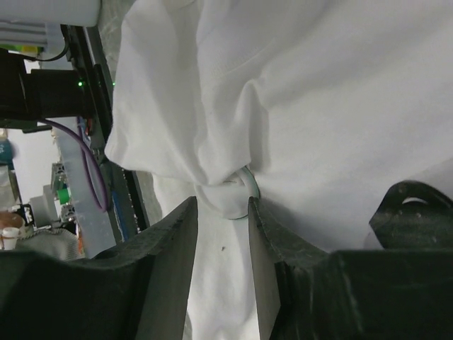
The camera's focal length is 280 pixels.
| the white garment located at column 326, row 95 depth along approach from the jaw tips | 0.010 m |
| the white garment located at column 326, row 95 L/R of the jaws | Right |
